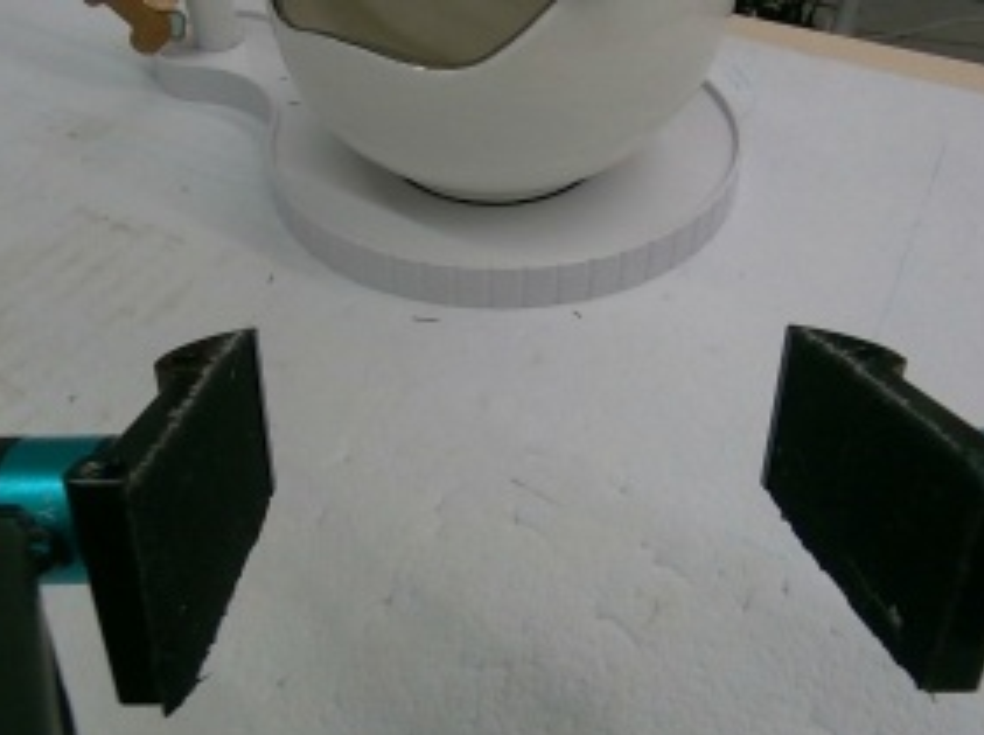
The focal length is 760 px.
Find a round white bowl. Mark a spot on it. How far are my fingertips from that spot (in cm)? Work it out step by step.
Where the fingertips would meet: at (517, 478), depth ≈ 11.2 cm
Round white bowl: at (502, 127), depth ≈ 19.5 cm
Ahead = object depth - fingertip depth = 19.5 - 11.2 = 8.3 cm
Right of the fingertips ≈ 0.3 cm
Down from the fingertips ≈ -8.4 cm
Straight-line distance = √(ahead² + right² + down²) = √(8.3² + 0.3² + (-8.4)²) = 11.8 cm
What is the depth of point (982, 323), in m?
0.219
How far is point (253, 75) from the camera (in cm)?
30.4
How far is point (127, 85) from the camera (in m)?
0.330
